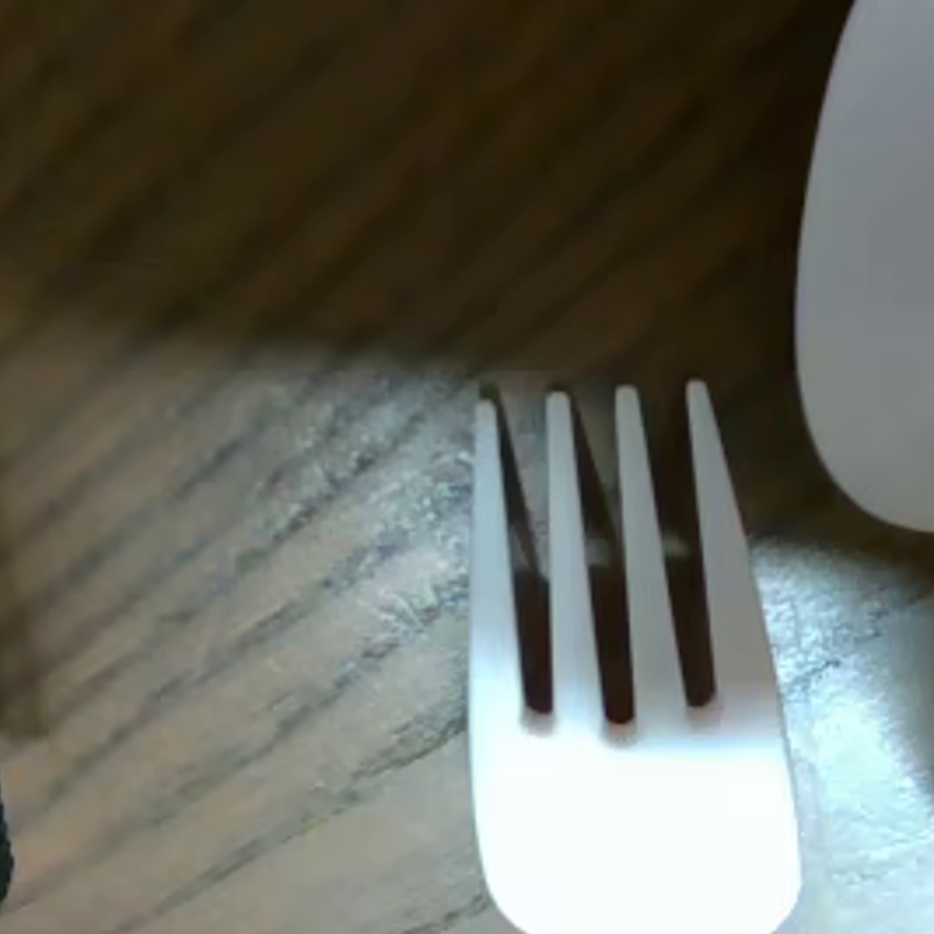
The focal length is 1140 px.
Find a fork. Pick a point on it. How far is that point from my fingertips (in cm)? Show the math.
Where the fingertips would meet: at (484, 853), depth: about 9.5 cm
Fork: at (631, 813), depth: about 9.1 cm
Forward = object depth - fingertip depth = 9.1 - 9.5 = -0.4 cm
Right of the fingertips: about 1.2 cm
Down from the fingertips: about -0.5 cm
Total distance = sqrt(forward^2 + right^2 + down^2) = sqrt((-0.4)^2 + 1.2^2 + (-0.5)^2) = 1.4 cm
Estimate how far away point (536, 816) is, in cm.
9.2
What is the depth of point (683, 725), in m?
0.090
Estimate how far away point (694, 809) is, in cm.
9.0
